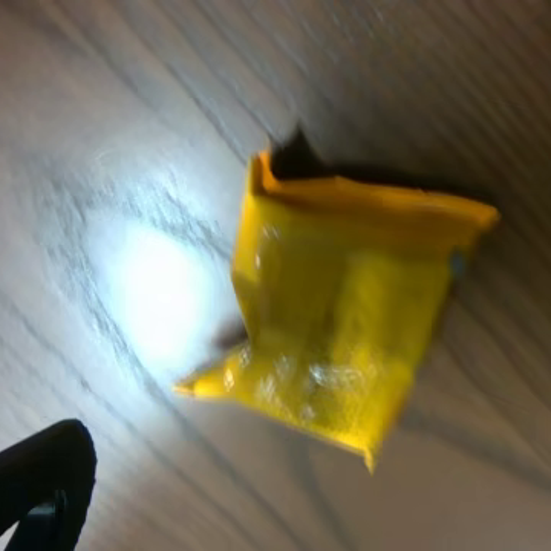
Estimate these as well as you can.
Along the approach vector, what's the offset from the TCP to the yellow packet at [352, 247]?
0.04 m
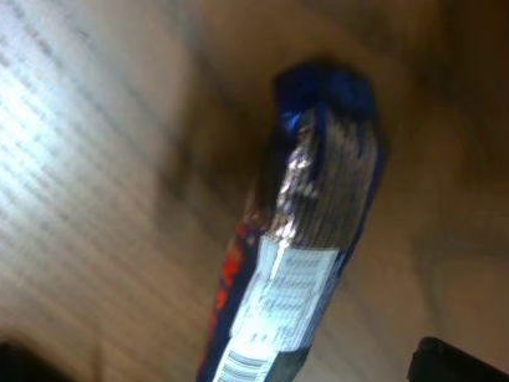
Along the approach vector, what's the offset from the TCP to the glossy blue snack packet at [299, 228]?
0.03 m
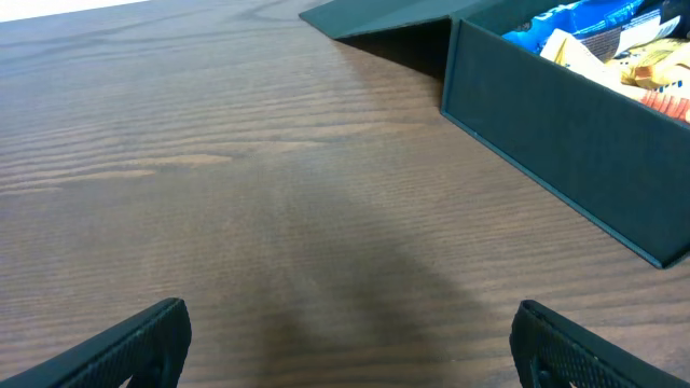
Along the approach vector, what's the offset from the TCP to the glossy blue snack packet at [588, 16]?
0.25 m
